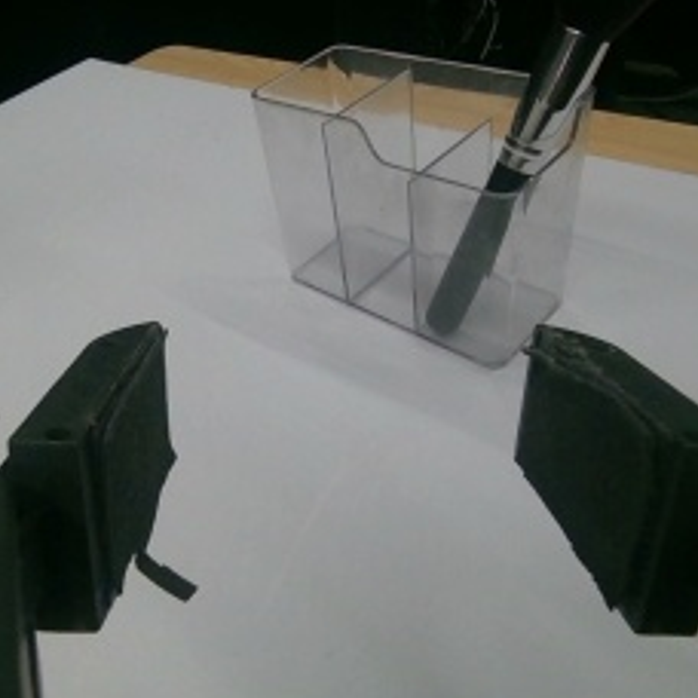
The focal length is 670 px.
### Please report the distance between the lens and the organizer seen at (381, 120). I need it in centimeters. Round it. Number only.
29

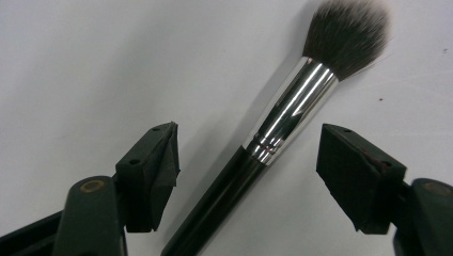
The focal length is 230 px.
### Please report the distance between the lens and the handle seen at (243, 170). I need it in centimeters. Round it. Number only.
11

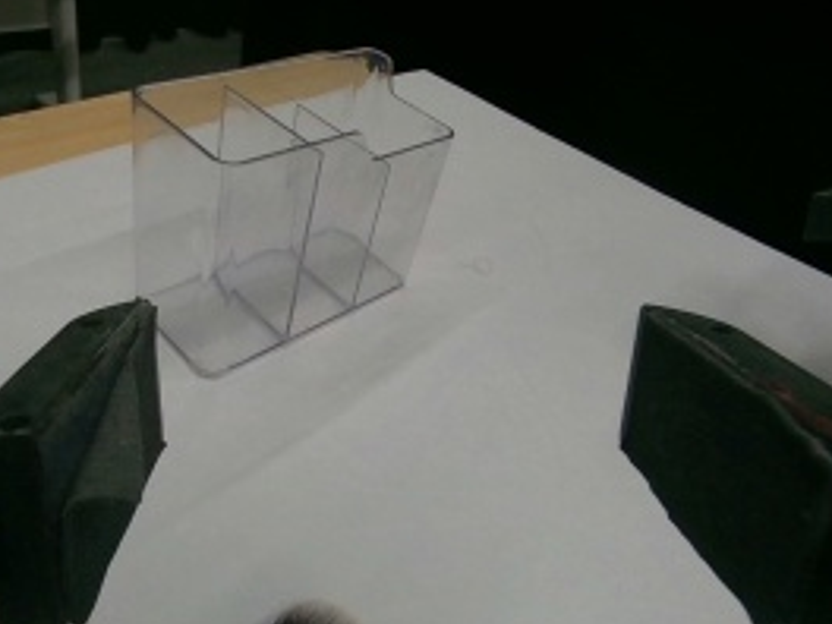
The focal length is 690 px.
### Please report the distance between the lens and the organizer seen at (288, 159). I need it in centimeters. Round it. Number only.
24

